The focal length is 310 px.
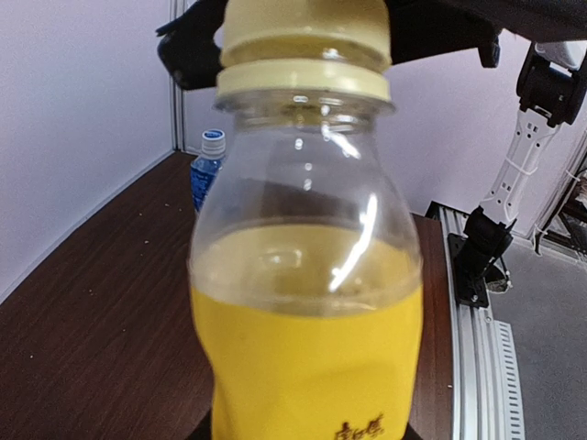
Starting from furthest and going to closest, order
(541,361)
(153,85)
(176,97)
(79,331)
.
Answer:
1. (176,97)
2. (153,85)
3. (541,361)
4. (79,331)

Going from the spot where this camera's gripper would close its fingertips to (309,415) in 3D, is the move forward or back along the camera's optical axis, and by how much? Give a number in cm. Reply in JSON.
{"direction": "back", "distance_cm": 4.7}

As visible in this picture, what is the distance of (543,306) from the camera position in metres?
0.494

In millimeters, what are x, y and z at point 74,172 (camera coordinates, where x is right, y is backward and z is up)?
(-443, -486, 111)

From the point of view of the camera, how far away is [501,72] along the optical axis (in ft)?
1.652

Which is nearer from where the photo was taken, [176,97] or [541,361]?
[541,361]

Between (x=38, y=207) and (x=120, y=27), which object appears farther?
(x=120, y=27)

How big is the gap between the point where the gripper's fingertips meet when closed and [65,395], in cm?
37.9

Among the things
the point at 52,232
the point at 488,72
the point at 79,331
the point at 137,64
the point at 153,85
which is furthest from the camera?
the point at 153,85

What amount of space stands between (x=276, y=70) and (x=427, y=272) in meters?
0.558

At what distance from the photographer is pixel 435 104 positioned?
59.0 cm

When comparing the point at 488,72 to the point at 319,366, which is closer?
the point at 319,366

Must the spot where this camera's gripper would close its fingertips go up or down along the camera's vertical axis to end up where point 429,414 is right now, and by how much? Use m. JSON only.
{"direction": "down", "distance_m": 0.188}

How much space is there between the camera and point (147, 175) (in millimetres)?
665

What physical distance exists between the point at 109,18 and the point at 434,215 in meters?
0.862

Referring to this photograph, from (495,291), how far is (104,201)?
2.714 feet

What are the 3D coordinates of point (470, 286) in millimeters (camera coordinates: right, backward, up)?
(314, -508, -105)

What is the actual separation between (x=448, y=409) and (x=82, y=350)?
1.643 ft

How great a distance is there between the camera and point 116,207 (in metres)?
0.561

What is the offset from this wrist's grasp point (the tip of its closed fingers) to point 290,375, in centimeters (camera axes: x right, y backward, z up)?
(-0.3, 4.8, 3.0)

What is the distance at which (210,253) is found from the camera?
0.050 m

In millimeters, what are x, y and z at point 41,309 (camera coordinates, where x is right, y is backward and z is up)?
(-403, -351, -124)

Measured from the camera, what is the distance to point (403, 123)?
2.081 feet

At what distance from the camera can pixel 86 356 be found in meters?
0.320

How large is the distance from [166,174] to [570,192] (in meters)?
0.985

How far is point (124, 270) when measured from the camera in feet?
1.455

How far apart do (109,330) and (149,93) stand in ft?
1.788
